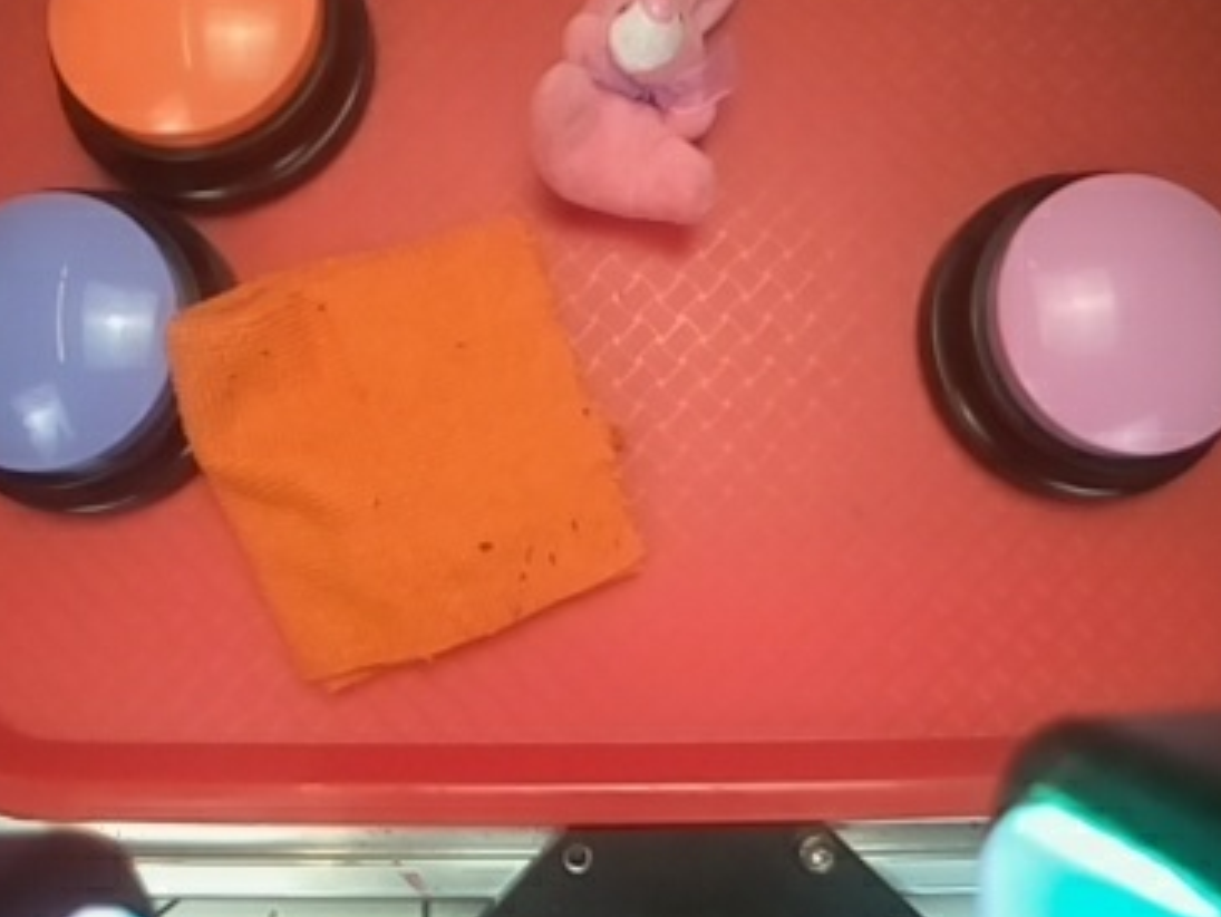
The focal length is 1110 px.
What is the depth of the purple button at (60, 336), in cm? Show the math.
Real size ≈ 7.8 cm
Edge pixels: (29, 502), (87, 193)
Size in the image = √((87 - 29)² + (502 - 193)²) = 314 px
Distance = focal length · real size / size in the image = 1110 · 7.8 / 314 = 27.6 cm
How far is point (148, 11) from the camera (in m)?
0.271
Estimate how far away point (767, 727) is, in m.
0.289
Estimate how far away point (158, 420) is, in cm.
26.5
